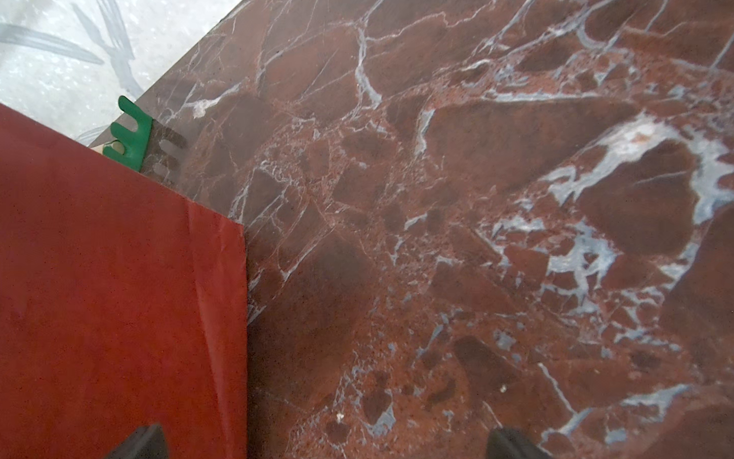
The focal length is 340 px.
Question: The green-tipped utensil at pixel (131, 138) vs the surface at (482, 303): is the first one farther from the camera? Yes or no?
Answer: yes

Question: Work out which of the surface at (382, 355) and the surface at (159, 145) is closer to the camera.
Answer: Between the surface at (382, 355) and the surface at (159, 145), the one more in the foreground is the surface at (382, 355).

Question: Which has more distance from the camera: the surface at (196, 254) or the surface at (532, 301)?
Answer: Between the surface at (532, 301) and the surface at (196, 254), the more distant from the lens is the surface at (196, 254).

Question: Not the pixel distance, the real one: how far is the surface at (196, 254) from the green-tipped utensil at pixel (131, 138)?
Answer: The segment joining the surface at (196, 254) and the green-tipped utensil at pixel (131, 138) has a length of 23.9 centimetres.

Question: How far into the scene is the surface at (169, 450), counting from the camera?
Answer: The surface at (169, 450) lies at roughly 15.1 centimetres from the camera.

